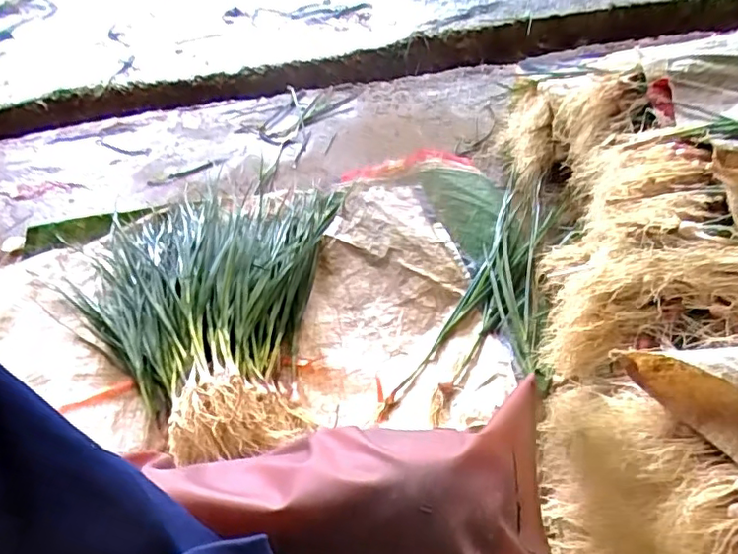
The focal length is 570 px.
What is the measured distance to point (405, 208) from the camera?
3.311ft

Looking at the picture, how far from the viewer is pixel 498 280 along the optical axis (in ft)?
3.02

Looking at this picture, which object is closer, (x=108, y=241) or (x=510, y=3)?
(x=108, y=241)

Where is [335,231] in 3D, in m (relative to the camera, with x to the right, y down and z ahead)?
(-0.061, -0.084, 1.046)

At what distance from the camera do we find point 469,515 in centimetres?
31.7

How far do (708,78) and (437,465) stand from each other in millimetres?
919

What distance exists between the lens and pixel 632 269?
62.3cm

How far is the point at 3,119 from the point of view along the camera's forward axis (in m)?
1.45

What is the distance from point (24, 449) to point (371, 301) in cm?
72.1

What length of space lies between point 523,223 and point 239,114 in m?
0.77

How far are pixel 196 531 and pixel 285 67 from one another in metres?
1.39

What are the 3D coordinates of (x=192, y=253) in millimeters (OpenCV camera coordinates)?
(-291, -38, 945)

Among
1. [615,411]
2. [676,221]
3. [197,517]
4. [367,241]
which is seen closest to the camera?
[197,517]

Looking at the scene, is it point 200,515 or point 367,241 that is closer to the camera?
point 200,515

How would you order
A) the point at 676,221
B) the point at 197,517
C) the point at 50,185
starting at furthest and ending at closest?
1. the point at 50,185
2. the point at 676,221
3. the point at 197,517

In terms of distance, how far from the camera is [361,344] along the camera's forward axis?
914 millimetres

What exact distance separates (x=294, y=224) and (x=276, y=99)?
488 millimetres

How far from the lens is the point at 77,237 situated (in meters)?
1.06

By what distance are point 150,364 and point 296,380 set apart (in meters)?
0.22

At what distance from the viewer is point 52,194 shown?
1229 mm

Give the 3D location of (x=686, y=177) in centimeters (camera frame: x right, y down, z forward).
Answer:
(40.5, -12.6, 73.0)

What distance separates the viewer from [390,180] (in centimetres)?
111.6

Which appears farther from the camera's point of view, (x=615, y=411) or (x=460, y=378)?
(x=460, y=378)
